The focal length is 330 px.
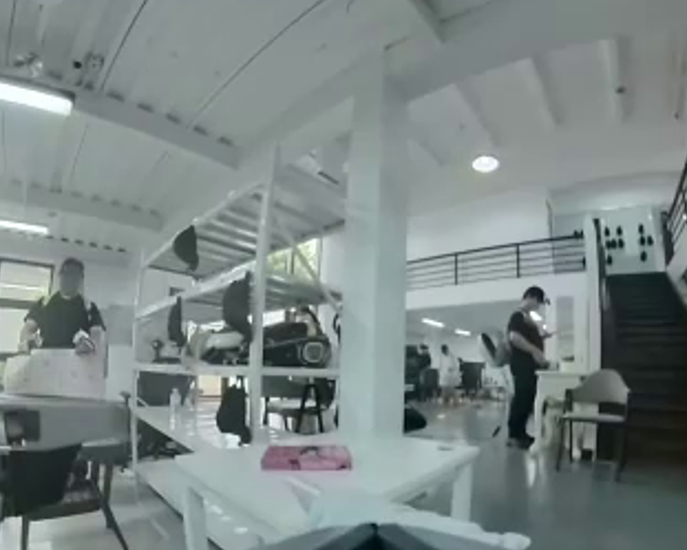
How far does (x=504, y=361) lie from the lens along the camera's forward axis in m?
2.937

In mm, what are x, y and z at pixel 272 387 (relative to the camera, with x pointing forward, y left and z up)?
(2241, 514, -776)

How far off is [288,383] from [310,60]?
2117 millimetres

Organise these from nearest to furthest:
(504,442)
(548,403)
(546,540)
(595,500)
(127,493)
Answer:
(546,540) < (595,500) < (127,493) < (548,403) < (504,442)

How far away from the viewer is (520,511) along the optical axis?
136.3 centimetres

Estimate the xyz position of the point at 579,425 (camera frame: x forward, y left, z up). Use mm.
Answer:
(2241, -2060, -1225)

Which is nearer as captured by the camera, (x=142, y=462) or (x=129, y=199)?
(x=142, y=462)

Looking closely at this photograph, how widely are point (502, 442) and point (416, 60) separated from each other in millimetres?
3301

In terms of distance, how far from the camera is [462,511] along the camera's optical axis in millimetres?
917

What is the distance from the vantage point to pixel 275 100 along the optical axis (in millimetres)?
2400

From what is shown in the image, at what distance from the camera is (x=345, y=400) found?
1475 mm

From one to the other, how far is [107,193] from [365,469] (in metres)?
4.170

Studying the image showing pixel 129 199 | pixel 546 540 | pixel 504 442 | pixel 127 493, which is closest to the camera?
pixel 546 540

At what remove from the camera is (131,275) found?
5.258 m

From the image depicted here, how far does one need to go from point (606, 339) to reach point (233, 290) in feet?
9.234

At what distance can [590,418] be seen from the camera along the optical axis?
6.296 feet

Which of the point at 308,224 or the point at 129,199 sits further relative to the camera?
the point at 129,199

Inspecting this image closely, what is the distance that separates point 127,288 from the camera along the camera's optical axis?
5.181 metres

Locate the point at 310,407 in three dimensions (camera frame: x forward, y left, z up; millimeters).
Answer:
(2326, 263, -968)

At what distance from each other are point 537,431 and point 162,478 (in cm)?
324.9

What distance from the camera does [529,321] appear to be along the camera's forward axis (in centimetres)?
286.3

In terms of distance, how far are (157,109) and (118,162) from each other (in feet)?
3.207
